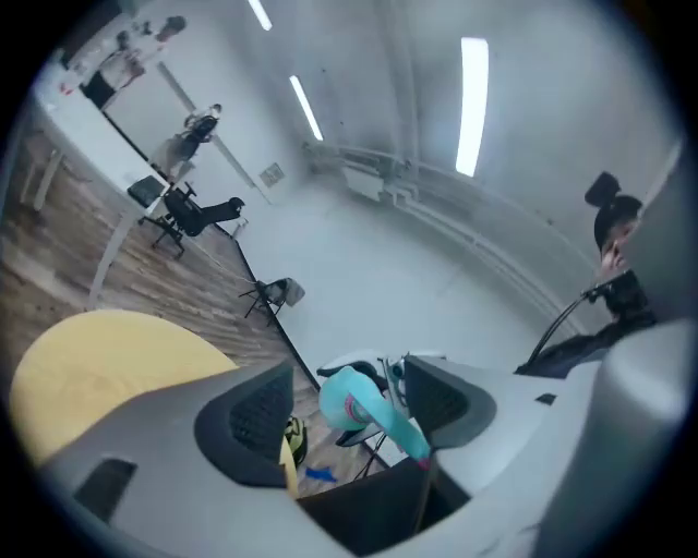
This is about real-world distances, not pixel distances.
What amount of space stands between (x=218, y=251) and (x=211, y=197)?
72.76 inches

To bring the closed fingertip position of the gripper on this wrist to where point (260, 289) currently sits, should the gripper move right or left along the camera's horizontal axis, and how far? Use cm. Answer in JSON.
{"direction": "left", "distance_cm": 152.6}

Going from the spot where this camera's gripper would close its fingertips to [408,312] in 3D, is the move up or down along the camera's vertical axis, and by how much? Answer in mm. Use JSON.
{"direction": "down", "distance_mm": 532}

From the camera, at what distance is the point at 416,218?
10.940 feet

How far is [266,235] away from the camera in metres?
4.399

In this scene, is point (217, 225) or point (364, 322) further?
point (217, 225)

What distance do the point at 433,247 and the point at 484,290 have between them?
47.88 inches

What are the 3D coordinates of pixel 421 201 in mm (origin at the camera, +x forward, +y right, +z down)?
(3094, 1504, -1583)

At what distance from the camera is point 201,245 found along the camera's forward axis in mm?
2588

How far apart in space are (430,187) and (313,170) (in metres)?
4.160

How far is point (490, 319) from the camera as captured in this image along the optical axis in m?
2.162

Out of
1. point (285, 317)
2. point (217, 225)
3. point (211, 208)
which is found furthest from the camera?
point (217, 225)

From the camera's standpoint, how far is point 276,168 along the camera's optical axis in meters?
4.278

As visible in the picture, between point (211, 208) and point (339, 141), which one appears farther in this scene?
point (339, 141)

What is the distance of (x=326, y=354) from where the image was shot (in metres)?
2.623

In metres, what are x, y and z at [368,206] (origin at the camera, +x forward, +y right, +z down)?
(3.857, 0.464, -1.737)

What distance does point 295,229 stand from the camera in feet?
13.715

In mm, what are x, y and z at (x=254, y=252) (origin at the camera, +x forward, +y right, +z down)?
(4241, -2657, -693)

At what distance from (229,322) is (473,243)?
3727 mm

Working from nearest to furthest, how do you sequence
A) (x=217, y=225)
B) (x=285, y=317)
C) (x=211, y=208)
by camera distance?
(x=211, y=208) → (x=285, y=317) → (x=217, y=225)

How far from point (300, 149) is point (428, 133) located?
3964mm

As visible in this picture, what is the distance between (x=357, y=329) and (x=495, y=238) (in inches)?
121.19

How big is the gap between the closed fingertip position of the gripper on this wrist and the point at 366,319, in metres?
2.715

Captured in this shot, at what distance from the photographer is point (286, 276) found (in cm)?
356.3

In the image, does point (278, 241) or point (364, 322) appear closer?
point (364, 322)

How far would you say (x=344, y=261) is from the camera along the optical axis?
3346 mm

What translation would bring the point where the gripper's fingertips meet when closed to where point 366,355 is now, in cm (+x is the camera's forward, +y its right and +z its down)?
(18.2, 2.5, 9.6)
